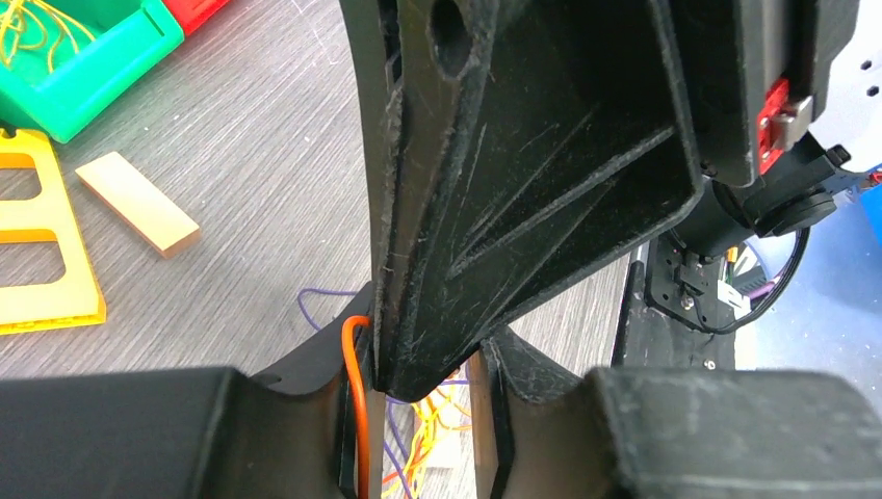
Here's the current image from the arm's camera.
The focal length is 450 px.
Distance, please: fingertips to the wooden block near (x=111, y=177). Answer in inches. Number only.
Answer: 10
